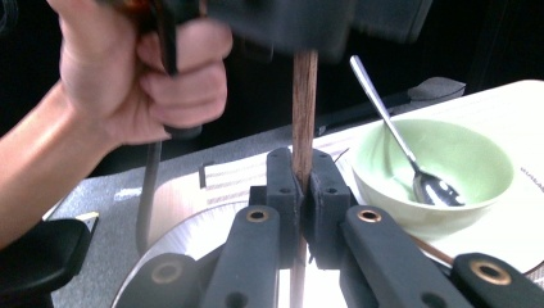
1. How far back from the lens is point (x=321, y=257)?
Approximately 8.0 cm.
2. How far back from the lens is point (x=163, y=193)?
Approximately 36.3 cm.
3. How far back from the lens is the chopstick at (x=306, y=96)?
Approximately 8.7 cm.
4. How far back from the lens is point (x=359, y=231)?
Approximately 6.6 cm.
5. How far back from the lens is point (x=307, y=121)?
Approximately 8.9 cm.
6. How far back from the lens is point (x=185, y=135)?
Approximately 18.0 cm.
